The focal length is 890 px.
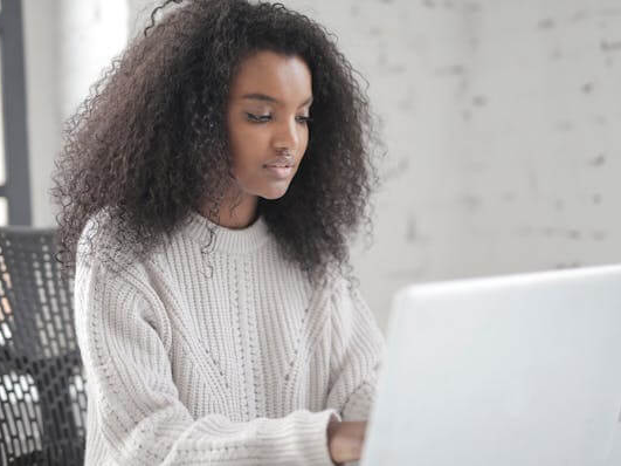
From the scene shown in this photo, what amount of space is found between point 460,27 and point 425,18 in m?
0.14

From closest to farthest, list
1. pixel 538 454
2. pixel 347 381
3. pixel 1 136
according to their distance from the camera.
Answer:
pixel 538 454, pixel 347 381, pixel 1 136

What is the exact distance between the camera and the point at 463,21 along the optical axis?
2.73m

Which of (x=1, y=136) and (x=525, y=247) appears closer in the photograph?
(x=1, y=136)

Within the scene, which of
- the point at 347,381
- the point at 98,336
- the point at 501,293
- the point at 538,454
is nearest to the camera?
the point at 501,293

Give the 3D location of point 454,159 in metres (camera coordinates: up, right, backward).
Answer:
(0.23, 0.44, -2.76)

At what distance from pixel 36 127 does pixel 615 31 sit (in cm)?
151

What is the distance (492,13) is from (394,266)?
812mm

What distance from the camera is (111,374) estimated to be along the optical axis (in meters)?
1.13

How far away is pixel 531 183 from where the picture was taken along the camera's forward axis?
2.59 m

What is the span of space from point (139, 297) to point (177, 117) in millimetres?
260

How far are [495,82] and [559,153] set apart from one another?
316 millimetres

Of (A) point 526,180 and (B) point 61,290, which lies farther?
(A) point 526,180

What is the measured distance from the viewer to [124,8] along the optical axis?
202 cm

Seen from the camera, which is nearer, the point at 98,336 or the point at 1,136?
the point at 98,336

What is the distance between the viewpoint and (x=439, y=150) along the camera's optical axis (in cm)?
272

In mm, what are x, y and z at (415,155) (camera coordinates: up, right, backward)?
(232, 314, -2666)

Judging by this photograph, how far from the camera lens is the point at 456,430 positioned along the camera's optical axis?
0.77 meters

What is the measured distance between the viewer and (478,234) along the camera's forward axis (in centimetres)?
275

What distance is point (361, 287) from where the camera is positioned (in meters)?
2.55

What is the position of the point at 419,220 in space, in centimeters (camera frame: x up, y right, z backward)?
(4, 33, -268)

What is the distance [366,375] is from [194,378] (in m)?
0.29

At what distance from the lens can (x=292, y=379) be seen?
1345mm
